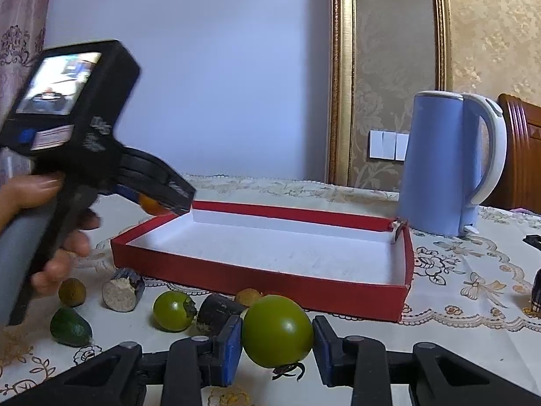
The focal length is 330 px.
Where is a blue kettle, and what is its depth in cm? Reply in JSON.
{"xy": [444, 189], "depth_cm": 45.8}
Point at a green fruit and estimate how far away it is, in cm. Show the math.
Position in the image: (276, 329)
Opposite edges: (277, 295), (277, 367)
Span in the image = 367 - 295 = 72 px
True span ~ 3.0 cm
Distance = focal length * true span / span in the image = 330 * 3.0 / 72 = 13.8 cm
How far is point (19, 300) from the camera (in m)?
0.148
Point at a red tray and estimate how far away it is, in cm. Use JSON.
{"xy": [335, 262], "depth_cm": 37.3}
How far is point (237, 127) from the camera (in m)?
1.088
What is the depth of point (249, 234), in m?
0.448
